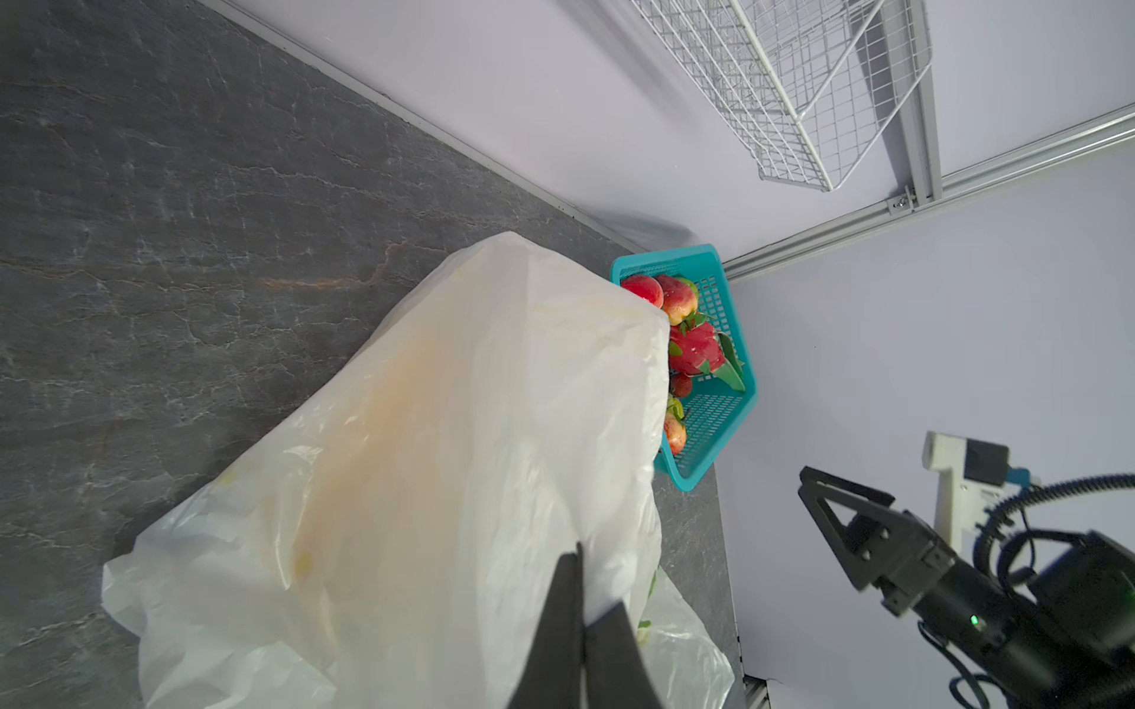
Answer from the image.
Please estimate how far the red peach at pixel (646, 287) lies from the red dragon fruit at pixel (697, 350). roughly 15.8 cm
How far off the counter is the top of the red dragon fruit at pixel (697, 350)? roughly 10.1 cm
